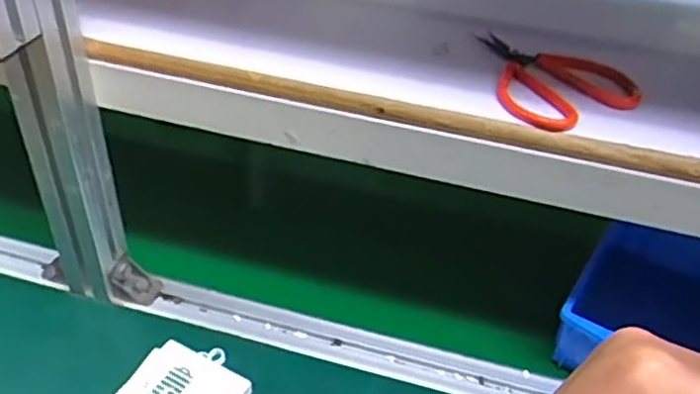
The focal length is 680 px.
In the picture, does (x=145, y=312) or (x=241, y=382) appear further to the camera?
(x=145, y=312)

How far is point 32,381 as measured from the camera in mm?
510

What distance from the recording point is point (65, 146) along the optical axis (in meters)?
0.493

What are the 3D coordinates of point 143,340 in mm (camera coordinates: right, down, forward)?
(-168, 116, 549)

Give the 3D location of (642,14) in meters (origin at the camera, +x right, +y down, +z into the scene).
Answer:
(0.270, -0.169, 0.625)

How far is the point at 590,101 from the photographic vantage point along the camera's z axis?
455mm

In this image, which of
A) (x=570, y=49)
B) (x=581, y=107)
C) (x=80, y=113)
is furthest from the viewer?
(x=570, y=49)

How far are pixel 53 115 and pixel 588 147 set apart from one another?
1.194 feet

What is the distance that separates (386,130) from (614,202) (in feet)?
0.513

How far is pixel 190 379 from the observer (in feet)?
1.646

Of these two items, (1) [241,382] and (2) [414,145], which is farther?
(1) [241,382]

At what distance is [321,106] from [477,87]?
0.353ft

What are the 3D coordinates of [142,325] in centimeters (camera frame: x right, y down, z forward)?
(-17.4, 10.8, 56.9)

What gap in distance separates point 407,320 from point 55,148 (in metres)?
0.327

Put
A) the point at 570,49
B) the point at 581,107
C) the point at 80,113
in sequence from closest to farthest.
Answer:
the point at 581,107 < the point at 80,113 < the point at 570,49

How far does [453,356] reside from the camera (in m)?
0.564

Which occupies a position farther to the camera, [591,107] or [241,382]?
[241,382]

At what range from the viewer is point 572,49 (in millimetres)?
568

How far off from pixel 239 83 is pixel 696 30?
0.392 meters

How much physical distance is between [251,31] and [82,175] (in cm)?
28.0

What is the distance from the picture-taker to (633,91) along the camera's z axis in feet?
1.503

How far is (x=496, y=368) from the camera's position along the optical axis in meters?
0.559

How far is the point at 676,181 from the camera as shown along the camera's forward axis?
0.421 metres
